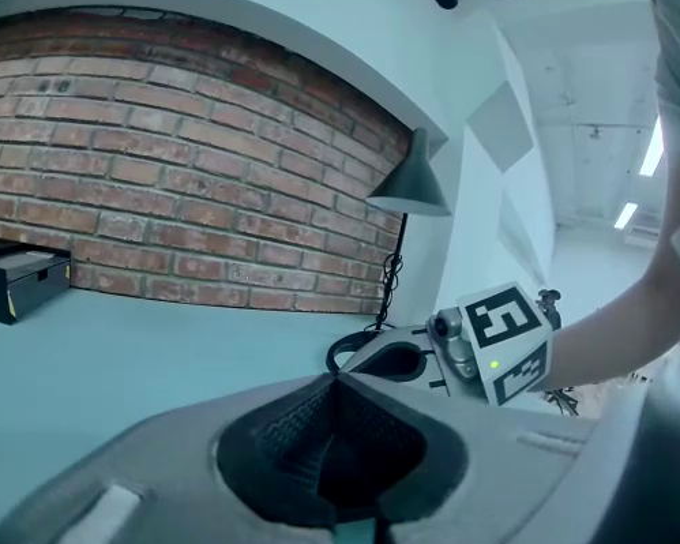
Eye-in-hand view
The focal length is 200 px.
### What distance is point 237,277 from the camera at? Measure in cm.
46.1 cm

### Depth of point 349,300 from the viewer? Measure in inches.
26.2 in

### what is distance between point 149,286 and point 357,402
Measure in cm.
49.9 cm

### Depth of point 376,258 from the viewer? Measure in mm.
695 mm

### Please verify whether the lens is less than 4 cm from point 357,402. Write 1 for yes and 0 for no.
0

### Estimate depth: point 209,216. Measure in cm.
40.2 cm

